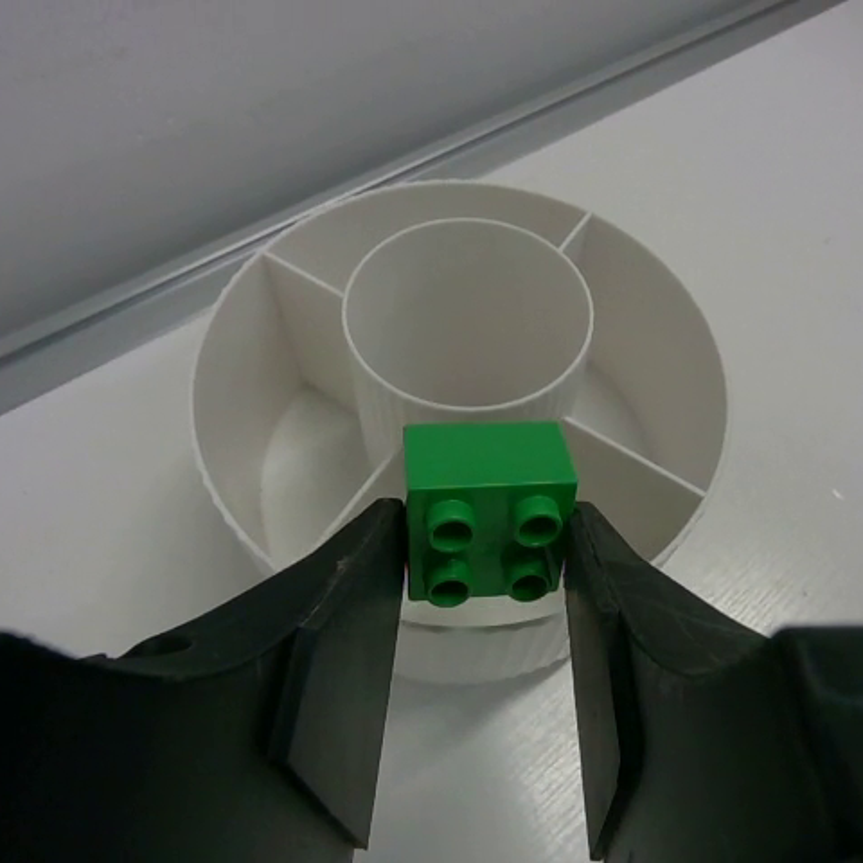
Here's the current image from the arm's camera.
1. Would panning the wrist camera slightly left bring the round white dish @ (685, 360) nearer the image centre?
No.
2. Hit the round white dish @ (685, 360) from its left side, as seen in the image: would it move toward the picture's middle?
No.
